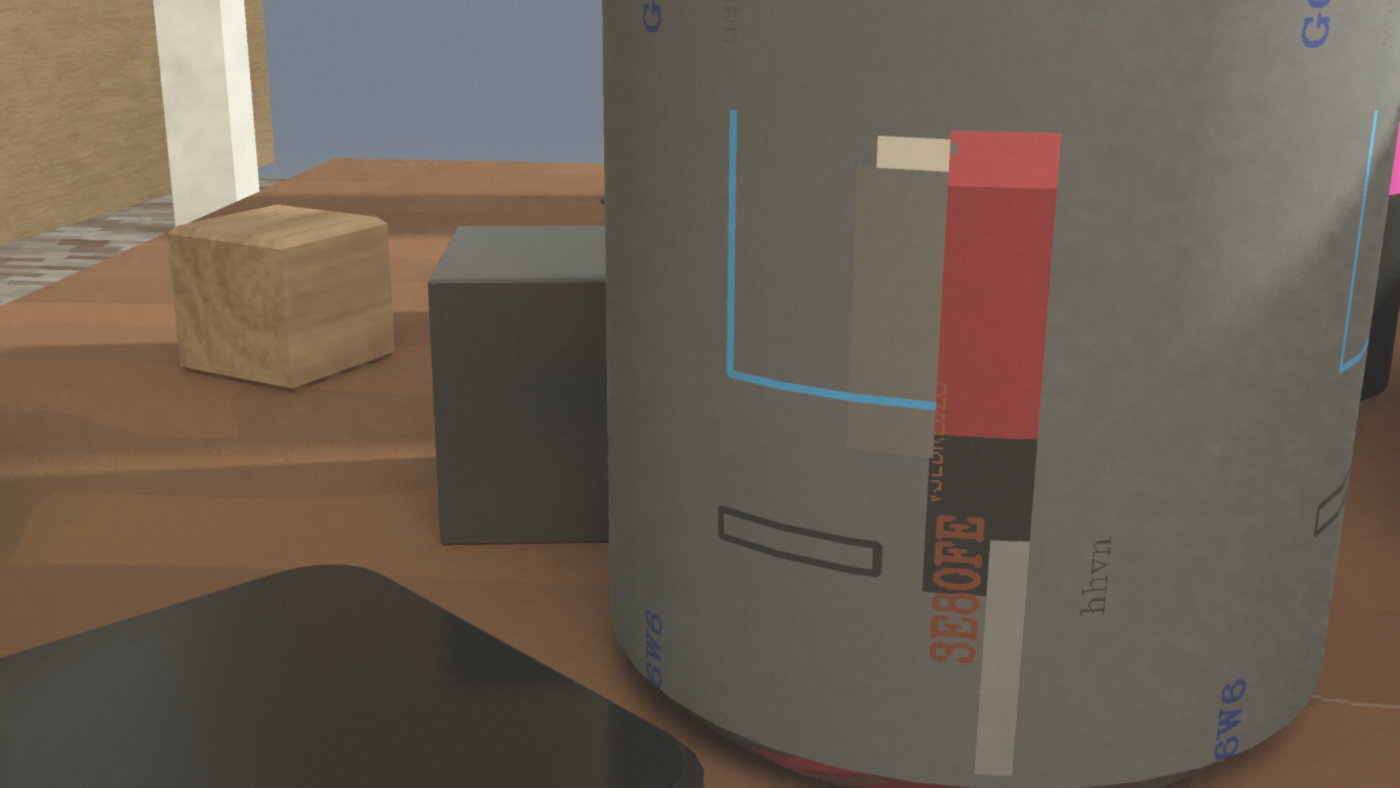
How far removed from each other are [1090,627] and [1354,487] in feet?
0.407

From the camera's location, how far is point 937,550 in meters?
0.141

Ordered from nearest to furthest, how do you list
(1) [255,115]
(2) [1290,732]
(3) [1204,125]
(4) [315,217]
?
(3) [1204,125], (2) [1290,732], (4) [315,217], (1) [255,115]

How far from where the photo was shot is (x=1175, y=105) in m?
0.128

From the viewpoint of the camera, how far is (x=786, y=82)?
0.134m

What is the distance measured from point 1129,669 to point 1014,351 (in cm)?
3.5

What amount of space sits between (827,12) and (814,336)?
0.096 feet

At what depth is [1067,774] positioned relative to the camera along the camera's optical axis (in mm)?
147

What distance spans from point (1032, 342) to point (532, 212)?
355 millimetres

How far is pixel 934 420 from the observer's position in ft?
0.450

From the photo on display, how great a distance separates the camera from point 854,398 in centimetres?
13.9

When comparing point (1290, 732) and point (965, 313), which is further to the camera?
point (1290, 732)

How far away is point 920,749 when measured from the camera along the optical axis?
5.79 inches

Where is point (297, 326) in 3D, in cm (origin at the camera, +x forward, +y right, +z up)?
(28.7, -7.7, 1.3)

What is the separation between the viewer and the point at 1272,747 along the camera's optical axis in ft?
0.547

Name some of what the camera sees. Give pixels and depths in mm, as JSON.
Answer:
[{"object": "cube", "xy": [282, 295], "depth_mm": 283}]

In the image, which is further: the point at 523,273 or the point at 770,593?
the point at 523,273

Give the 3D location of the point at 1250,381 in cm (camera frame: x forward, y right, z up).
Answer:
(13.9, 5.1, 0.1)
